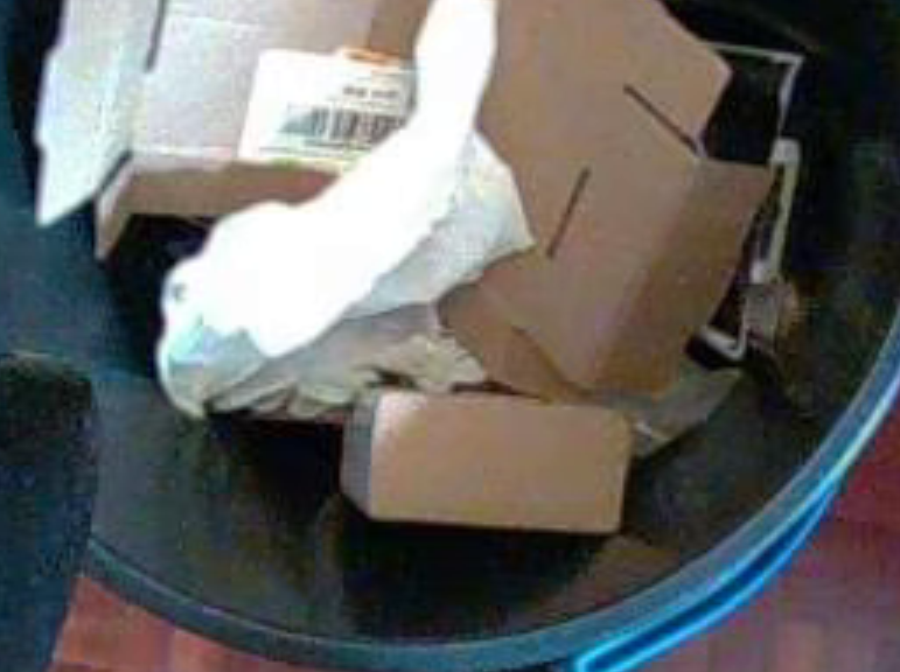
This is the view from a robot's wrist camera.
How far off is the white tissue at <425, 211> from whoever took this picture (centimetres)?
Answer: Approx. 43.6 cm.
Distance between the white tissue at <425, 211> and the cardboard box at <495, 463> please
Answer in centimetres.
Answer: Approx. 8.2 cm.
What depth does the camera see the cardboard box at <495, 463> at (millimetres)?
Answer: Approx. 412 mm.
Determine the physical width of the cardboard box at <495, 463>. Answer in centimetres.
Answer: Approx. 3.8 cm.
